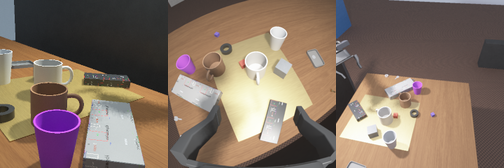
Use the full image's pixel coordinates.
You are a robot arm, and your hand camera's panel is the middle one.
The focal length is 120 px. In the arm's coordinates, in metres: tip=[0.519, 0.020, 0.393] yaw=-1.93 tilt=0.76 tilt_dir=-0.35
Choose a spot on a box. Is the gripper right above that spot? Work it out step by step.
Box: at (273, 122)
Where the gripper would land if lowered vertically: (254, 120)
Offset right in the image ≈ 0.068 m
Offset up in the image ≈ -0.009 m
Image right, in the arm's axes = (cos(yaw), sin(yaw)) = (cos(-1.93), sin(-1.93)) = (-0.352, -0.936)
Image up, in the arm's axes = (-sin(yaw), cos(yaw)) = (0.936, -0.352)
Move = offset right × image right + offset up × image up = 0.068 × (-0.352, -0.936) + (-0.009) × (0.936, -0.352) = (-0.032, -0.060) m
New position = tip + move = (0.519, 0.020) + (-0.032, -0.060) = (0.487, -0.040) m
Length of the move = √((-0.032)² + (-0.060)²) = 0.068 m
Lined up (within 0.02 m)? 0.068 ≥ 0.02, so no
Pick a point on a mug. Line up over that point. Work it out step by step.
Mug: at (256, 64)
Where the gripper would land if lowered vertically: (254, 120)
Offset right in the image ≈ 0.005 m
Offset up in the image ≈ 0.236 m
Image right, in the arm's axes = (cos(yaw), sin(yaw)) = (cos(-1.93), sin(-1.93)) = (-0.352, -0.936)
Image up, in the arm's axes = (-sin(yaw), cos(yaw)) = (0.936, -0.352)
Move = offset right × image right + offset up × image up = 0.005 × (-0.352, -0.936) + 0.236 × (0.936, -0.352) = (0.219, -0.088) m
New position = tip + move = (0.519, 0.020) + (0.219, -0.088) = (0.738, -0.068) m
Length of the move = √(0.219² + (-0.088)²) = 0.236 m
Lined up already (within 0.02 m)? 0.236 ≥ 0.02, so no
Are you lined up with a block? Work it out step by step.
Block: at (282, 68)
Where the gripper would land if lowered vertically: (254, 120)
Offset right in the image ≈ 0.107 m
Offset up in the image ≈ 0.192 m
Image right, in the arm's axes = (cos(yaw), sin(yaw)) = (cos(-1.93), sin(-1.93)) = (-0.352, -0.936)
Image up, in the arm's axes = (-sin(yaw), cos(yaw)) = (0.936, -0.352)
Move = offset right × image right + offset up × image up = 0.107 × (-0.352, -0.936) + 0.192 × (0.936, -0.352) = (0.142, -0.168) m
New position = tip + move = (0.519, 0.020) + (0.142, -0.168) = (0.661, -0.148) m
Length of the move = √(0.142² + (-0.168)²) = 0.220 m
Lined up (within 0.02 m)? 0.220 ≥ 0.02, so no
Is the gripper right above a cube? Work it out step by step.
Cube: at (242, 63)
Where the gripper would land if lowered vertically: (254, 120)
Offset right in the image ≈ -0.051 m
Offset up in the image ≈ 0.225 m
Image right, in the arm's axes = (cos(yaw), sin(yaw)) = (cos(-1.93), sin(-1.93)) = (-0.352, -0.936)
Image up, in the arm's axes = (-sin(yaw), cos(yaw)) = (0.936, -0.352)
Move = offset right × image right + offset up × image up = -0.051 × (-0.352, -0.936) + 0.225 × (0.936, -0.352) = (0.229, -0.031) m
New position = tip + move = (0.519, 0.020) + (0.229, -0.031) = (0.748, -0.011) m
Length of the move = √(0.229² + (-0.031)²) = 0.231 m
Lined up (within 0.02 m)? 0.231 ≥ 0.02, so no
